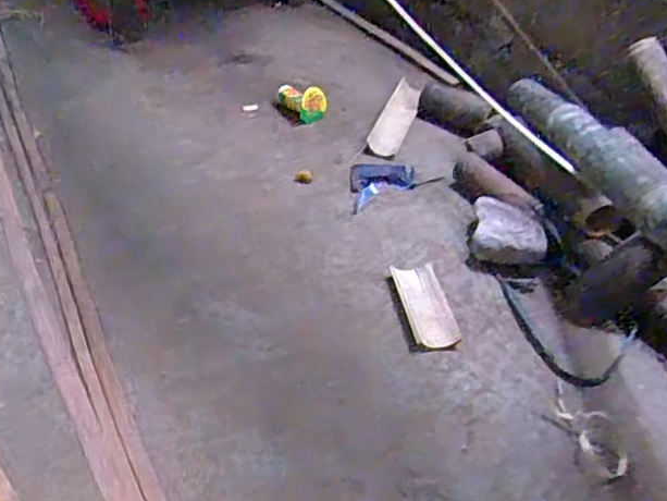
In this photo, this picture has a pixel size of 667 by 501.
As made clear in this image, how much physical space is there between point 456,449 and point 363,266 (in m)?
0.361

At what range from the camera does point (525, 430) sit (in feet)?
2.768

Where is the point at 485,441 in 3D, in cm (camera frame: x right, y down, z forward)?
(19.3, 24.4, 82.6)

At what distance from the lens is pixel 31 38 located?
156.0 cm

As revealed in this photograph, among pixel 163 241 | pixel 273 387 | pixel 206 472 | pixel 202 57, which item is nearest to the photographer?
pixel 206 472

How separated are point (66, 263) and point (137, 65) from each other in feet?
2.422

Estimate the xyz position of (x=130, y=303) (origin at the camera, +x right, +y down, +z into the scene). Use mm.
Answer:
(-313, 81, 955)

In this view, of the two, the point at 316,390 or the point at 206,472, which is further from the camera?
the point at 316,390

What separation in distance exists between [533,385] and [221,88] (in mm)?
1017

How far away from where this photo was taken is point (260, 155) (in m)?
1.387

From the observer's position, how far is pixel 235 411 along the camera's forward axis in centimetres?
83.8

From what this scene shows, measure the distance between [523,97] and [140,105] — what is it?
2.854 ft

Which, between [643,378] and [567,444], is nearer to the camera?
[567,444]

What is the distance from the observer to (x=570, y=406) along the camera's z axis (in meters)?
0.871

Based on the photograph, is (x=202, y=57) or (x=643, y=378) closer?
(x=643, y=378)

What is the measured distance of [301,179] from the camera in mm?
1205

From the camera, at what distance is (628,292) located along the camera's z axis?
3.258 ft

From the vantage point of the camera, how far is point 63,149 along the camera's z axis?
1.218 meters

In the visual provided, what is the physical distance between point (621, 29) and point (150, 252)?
3.119 ft

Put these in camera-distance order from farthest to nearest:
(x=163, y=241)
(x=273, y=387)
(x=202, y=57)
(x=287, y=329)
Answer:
1. (x=202, y=57)
2. (x=163, y=241)
3. (x=287, y=329)
4. (x=273, y=387)

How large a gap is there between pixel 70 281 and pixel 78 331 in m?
0.109

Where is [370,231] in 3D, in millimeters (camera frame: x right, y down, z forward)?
(65, -34, 1154)

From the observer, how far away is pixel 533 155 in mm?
1131
